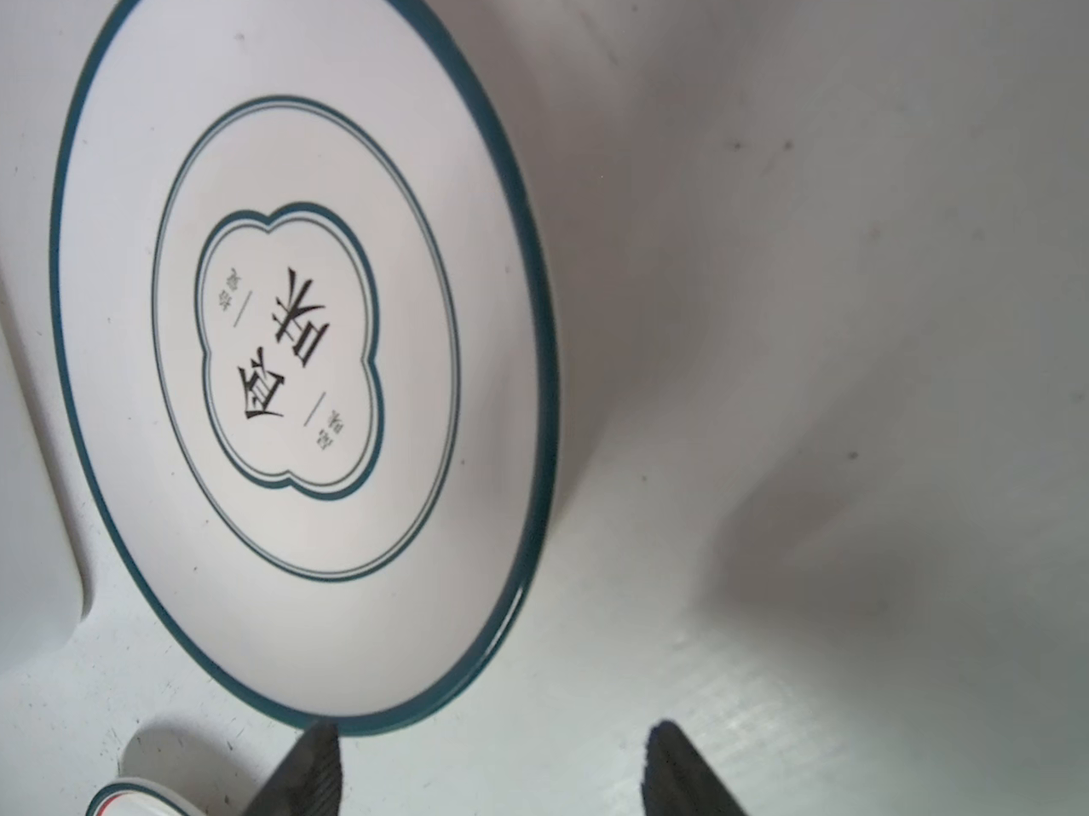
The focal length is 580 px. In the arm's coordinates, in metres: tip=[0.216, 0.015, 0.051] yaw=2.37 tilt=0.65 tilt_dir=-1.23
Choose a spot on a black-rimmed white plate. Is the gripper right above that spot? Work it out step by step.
Black-rimmed white plate: pixel (304, 308)
Where the gripper would land: (585, 638)
Error right in the image ≈ -0.075 m
Error up in the image ≈ 0.067 m
Image right, in the arm's axes = (cos(yaw), sin(yaw)) = (cos(2.37), sin(2.37)) = (-0.717, 0.697)
Image up, in the arm's axes = (-sin(yaw), cos(yaw)) = (-0.697, -0.717)
Move = error right × image right + error up × image up = -0.075 × (-0.717, 0.697) + 0.067 × (-0.697, -0.717) = (0.007, -0.100) m
New position = tip + move = (0.216, 0.015) + (0.007, -0.100) = (0.223, -0.085) m
Distance to move = √(0.007² + (-0.100)²) = 0.100 m
Lined up (within 0.02 m)? 0.100 ≥ 0.02, so no
